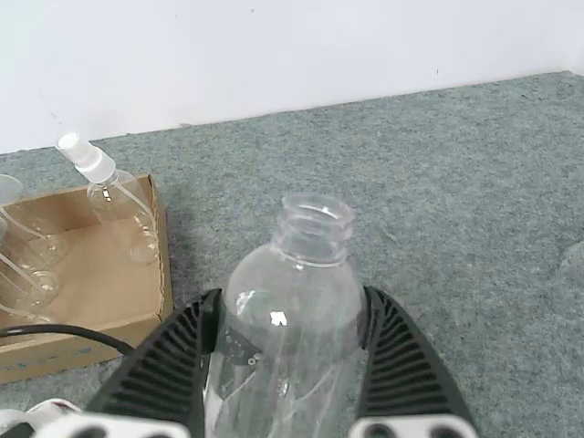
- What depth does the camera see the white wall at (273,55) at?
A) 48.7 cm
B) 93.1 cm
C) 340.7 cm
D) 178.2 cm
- A) 48.7 cm
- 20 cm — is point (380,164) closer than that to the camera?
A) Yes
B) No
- B) No
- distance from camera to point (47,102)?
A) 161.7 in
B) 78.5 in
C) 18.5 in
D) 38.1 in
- C) 18.5 in
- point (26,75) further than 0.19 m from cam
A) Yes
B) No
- A) Yes
